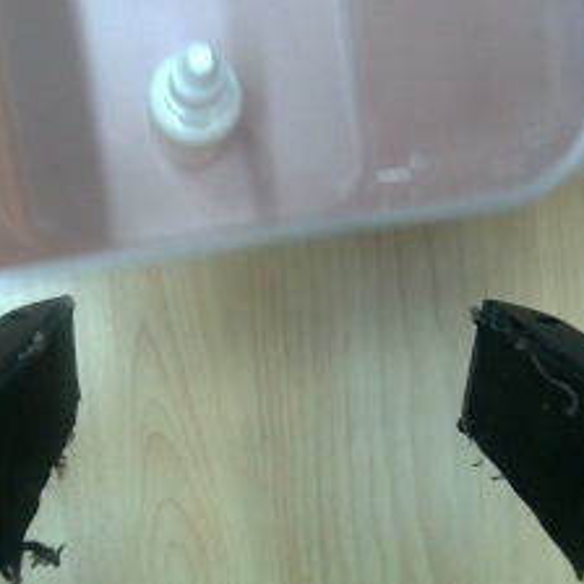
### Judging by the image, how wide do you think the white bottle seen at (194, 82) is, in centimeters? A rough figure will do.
I'd say 4 centimeters.

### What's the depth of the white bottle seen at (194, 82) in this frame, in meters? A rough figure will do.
0.23 meters, roughly.

